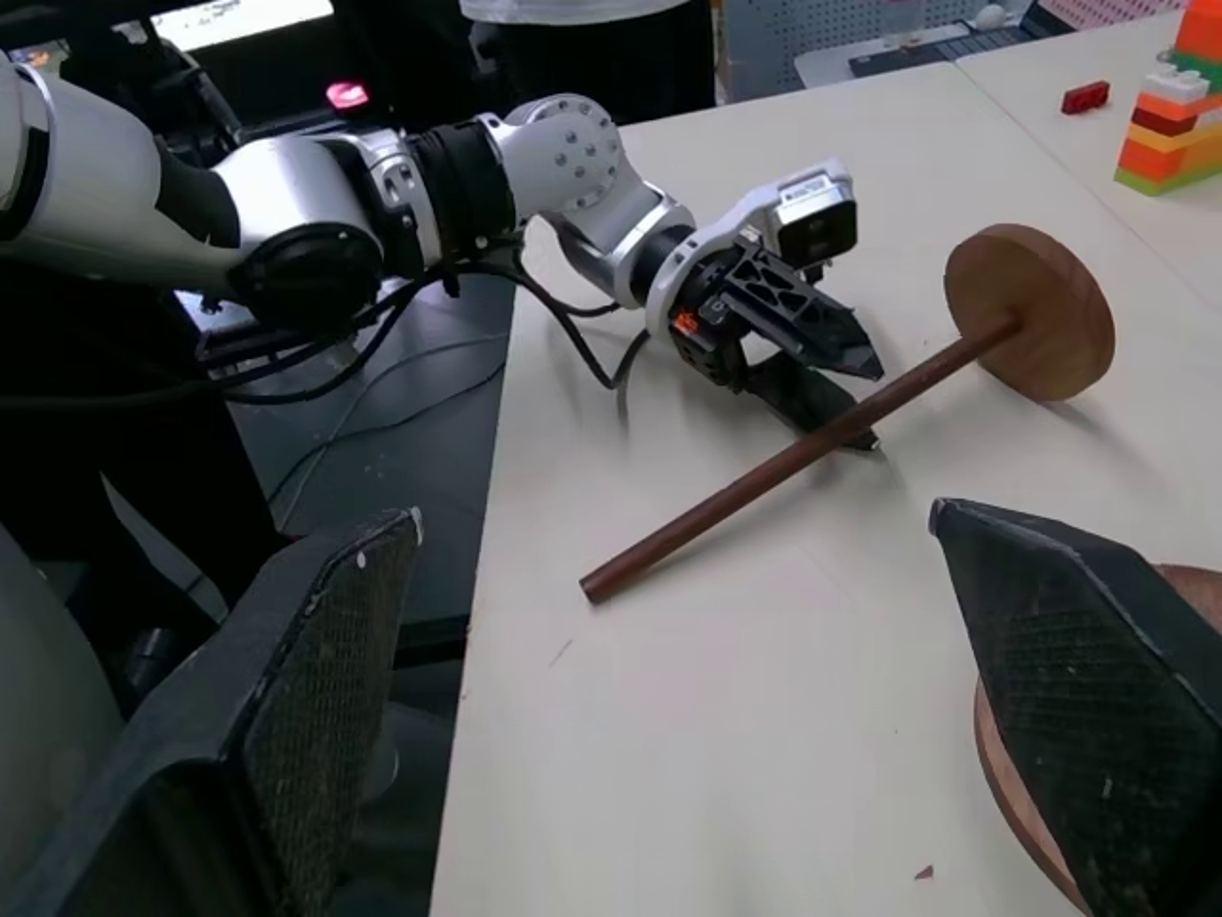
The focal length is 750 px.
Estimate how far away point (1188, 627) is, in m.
0.065
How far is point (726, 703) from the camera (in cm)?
28.1
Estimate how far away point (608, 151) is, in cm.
36.5
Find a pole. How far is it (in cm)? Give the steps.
Position in the image: (802, 449)
Endpoints: (586, 593), (1014, 318)
Span in the image = sqrt((1014 - 586)^2 + (593 - 318)^2) = 509 px
Actual span ≈ 22.5 cm
Depth = focal length * actual span / span in the image = 750 * 22.5 / 509 = 33.2 cm
